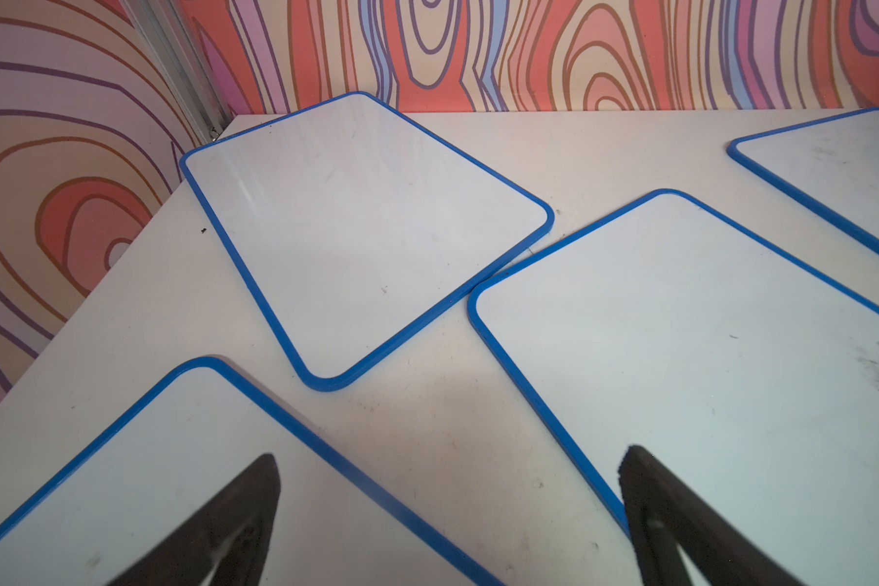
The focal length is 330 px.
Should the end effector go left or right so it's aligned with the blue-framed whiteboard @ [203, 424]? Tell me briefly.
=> Measured against the claw, the blue-framed whiteboard @ [203, 424] lies left.
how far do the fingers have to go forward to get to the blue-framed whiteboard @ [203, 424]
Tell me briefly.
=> Looking down the gripper's axis, the fingertips are behind the blue-framed whiteboard @ [203, 424] by 5.9 cm.
